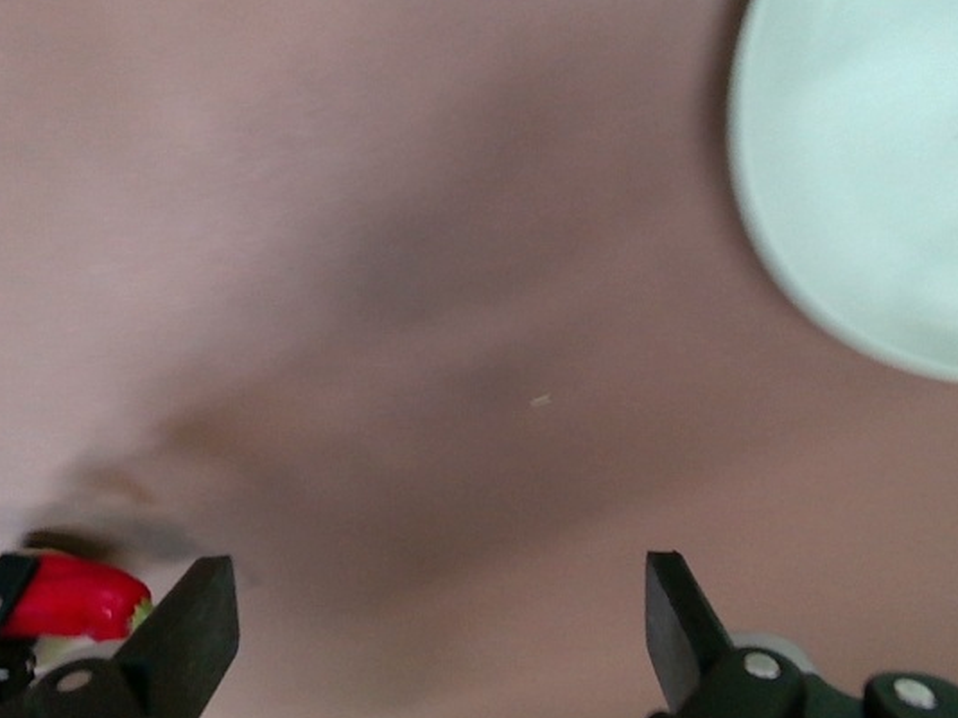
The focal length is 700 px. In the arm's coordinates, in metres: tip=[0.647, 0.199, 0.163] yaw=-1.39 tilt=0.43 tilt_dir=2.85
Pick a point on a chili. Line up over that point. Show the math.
Chili: pixel (43, 600)
Where the gripper would land: (534, 274)
Gap right in the picture ≈ -0.268 m
Gap up in the picture ≈ -0.199 m
Picture right, in the arm's axes = (cos(yaw), sin(yaw)) = (cos(-1.39), sin(-1.39)) = (0.180, -0.984)
Picture up, in the arm's axes = (-sin(yaw), cos(yaw)) = (0.984, 0.180)
Move = gap right · picture right + gap up · picture up = -0.268 · (0.180, -0.984) + (-0.199) · (0.984, 0.180) = (-0.244, 0.228) m
Goal = tip + move = (0.647, 0.199) + (-0.244, 0.228) = (0.403, 0.427) m
Length of the move = √((-0.244)² + 0.228²) = 0.334 m
Lined up before moving (within 0.02 m)? 0.334 ≥ 0.02, so no
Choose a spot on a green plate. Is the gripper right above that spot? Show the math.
Green plate: pixel (914, 115)
Where the gripper would land: (534, 274)
Gap right in the picture ≈ 0.133 m
Gap up in the picture ≈ 0.075 m
Picture right, in the arm's axes = (cos(yaw), sin(yaw)) = (cos(-1.39), sin(-1.39)) = (0.180, -0.984)
Picture up, in the arm's axes = (-sin(yaw), cos(yaw)) = (0.984, 0.180)
Move = gap right · picture right + gap up · picture up = 0.133 · (0.180, -0.984) + 0.075 · (0.984, 0.180) = (0.098, -0.117) m
Goal = tip + move = (0.647, 0.199) + (0.098, -0.117) = (0.745, 0.082) m
Length of the move = √(0.098² + (-0.117)²) = 0.153 m
Lined up (within 0.02 m)? 0.153 ≥ 0.02, so no
